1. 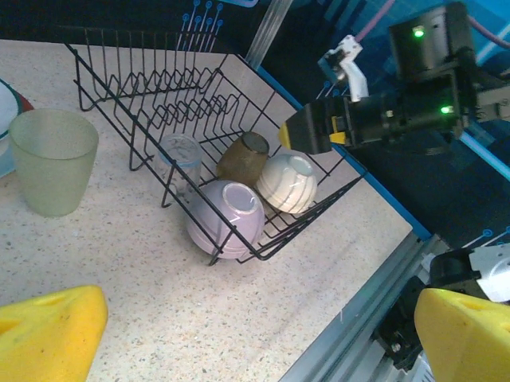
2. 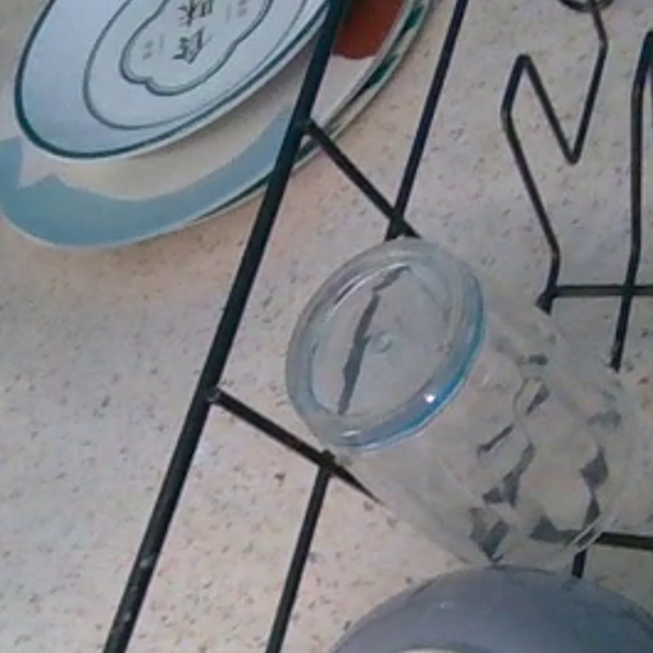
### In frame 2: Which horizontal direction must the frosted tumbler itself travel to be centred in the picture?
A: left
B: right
A

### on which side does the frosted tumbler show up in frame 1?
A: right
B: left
B

